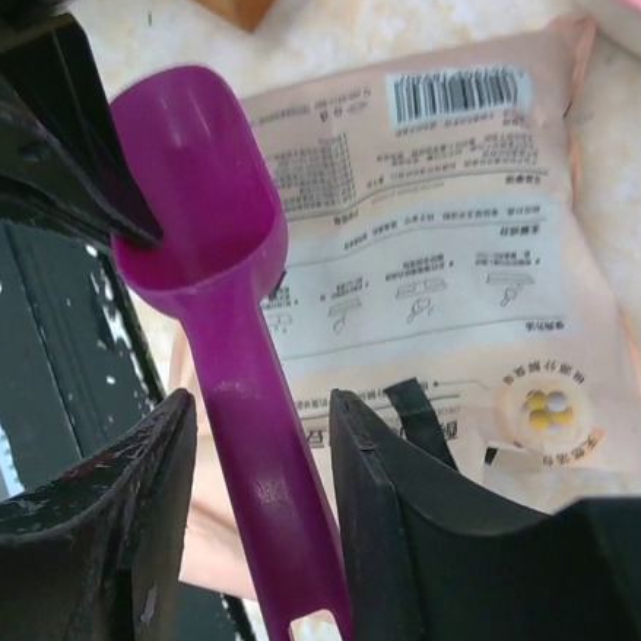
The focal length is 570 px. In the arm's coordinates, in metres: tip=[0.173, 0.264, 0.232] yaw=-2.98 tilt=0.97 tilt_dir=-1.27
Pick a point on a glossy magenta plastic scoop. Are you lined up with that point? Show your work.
Glossy magenta plastic scoop: pixel (194, 158)
Where the gripper would land if lowered straight down: (266, 400)
Offset right in the picture ~ -0.041 m
Offset up in the picture ~ 0.090 m
Picture right, in the arm's axes = (cos(yaw), sin(yaw)) = (cos(-2.98), sin(-2.98)) = (-0.987, -0.161)
Picture up, in the arm's axes = (-sin(yaw), cos(yaw)) = (0.161, -0.987)
Move = offset right * picture right + offset up * picture up = -0.041 * (-0.987, -0.161) + 0.090 * (0.161, -0.987) = (0.055, -0.082) m
Goal = tip + move = (0.173, 0.264) + (0.055, -0.082) = (0.228, 0.182) m
Length of the move = sqrt(0.055**2 + (-0.082)**2) = 0.099 m
Lined up (within 0.02 m)? 0.099 >= 0.02, so no
